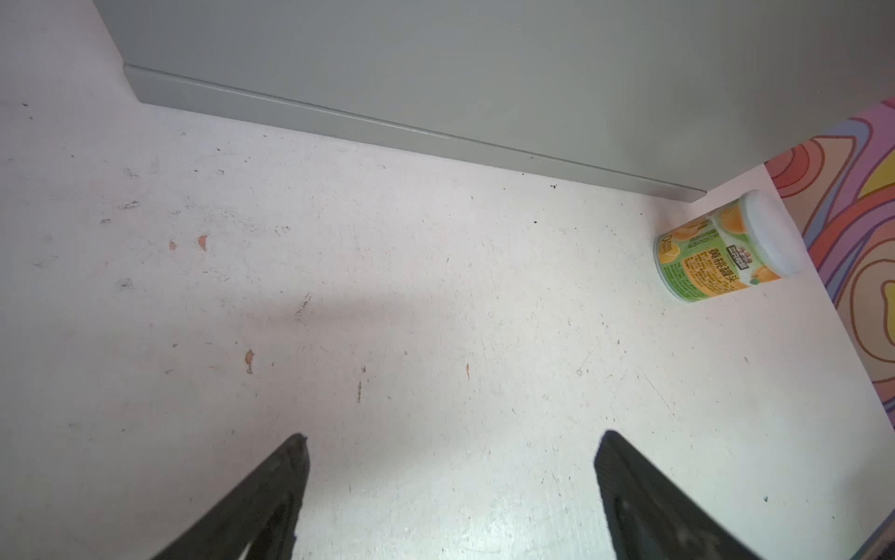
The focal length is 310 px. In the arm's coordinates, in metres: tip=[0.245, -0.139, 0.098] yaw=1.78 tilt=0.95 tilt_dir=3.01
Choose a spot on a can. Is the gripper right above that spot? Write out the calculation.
Can: at (738, 248)
Going straight down, the gripper lands at: (376, 441)
Gap right in the picture: about 0.279 m
Gap up in the picture: about 0.133 m
Picture right, in the arm's axes = (cos(yaw), sin(yaw)) = (cos(1.78), sin(1.78)) = (-0.208, 0.978)
Picture up, in the arm's axes = (-sin(yaw), cos(yaw)) = (-0.978, -0.208)
Move = gap right * picture right + gap up * picture up = 0.279 * (-0.208, 0.978) + 0.133 * (-0.978, -0.208) = (-0.188, 0.245) m
Goal = tip + move = (0.245, -0.139) + (-0.188, 0.245) = (0.057, 0.106) m
Distance to move = sqrt((-0.188)^2 + 0.245^2) = 0.309 m
Lined up (within 0.02 m)? 0.309 >= 0.02, so no
